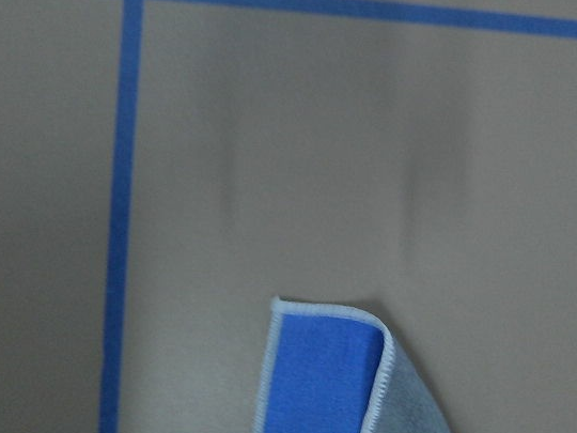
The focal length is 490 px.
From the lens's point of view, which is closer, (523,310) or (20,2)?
(20,2)

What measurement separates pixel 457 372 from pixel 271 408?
0.107 metres

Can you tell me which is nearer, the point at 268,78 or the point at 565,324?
the point at 268,78

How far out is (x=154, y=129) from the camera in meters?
0.257

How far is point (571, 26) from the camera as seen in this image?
269 millimetres

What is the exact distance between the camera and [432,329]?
0.276 m

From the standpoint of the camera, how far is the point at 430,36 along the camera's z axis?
0.264 meters

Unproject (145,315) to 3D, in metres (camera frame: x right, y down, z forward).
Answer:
(-0.076, 0.053, 0.264)

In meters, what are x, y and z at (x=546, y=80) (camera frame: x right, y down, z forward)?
(0.142, -0.075, 0.270)

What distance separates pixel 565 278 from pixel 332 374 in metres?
0.144

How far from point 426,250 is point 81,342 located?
0.192 m

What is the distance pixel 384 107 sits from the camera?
26.5 centimetres

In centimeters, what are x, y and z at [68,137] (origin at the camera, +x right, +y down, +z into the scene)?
(-11.2, -4.1, 25.5)

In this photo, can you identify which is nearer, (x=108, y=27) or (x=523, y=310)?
(x=108, y=27)

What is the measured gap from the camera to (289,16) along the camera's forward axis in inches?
10.15

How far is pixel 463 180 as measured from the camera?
0.271 m

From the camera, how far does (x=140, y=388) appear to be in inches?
10.51

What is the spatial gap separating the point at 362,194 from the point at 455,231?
0.057m

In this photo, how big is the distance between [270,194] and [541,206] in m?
0.152

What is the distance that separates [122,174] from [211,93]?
0.205ft

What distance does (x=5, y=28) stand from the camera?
0.249 m
